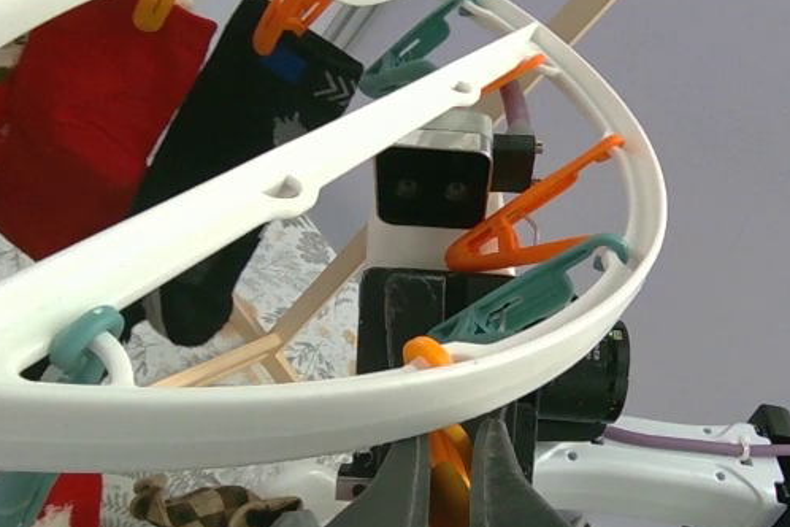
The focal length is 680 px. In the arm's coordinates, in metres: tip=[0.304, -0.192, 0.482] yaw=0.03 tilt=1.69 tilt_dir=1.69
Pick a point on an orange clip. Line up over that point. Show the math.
Orange clip: pixel (497, 230)
Spot straight below the gripper: (454, 427)
Gap right in the image ≈ 0.028 m
Gap up in the image ≈ 0.119 m
Image right, in the arm's axes = (cos(yaw), sin(yaw)) = (cos(0.03), sin(0.03)) = (1.000, 0.030)
Image up, in the arm's axes = (-sin(yaw), cos(yaw)) = (-0.030, 1.000)
Move = gap right × image right + gap up × image up = 0.028 × (1.000, 0.030) + 0.119 × (-0.030, 1.000) = (0.024, 0.120) m
Goal = tip + move = (0.304, -0.192) + (0.024, 0.120) = (0.328, -0.072) m
Length of the move = √(0.024² + 0.120²) = 0.122 m
Lined up to begin with (within 0.02 m)? 0.122 ≥ 0.02, so no
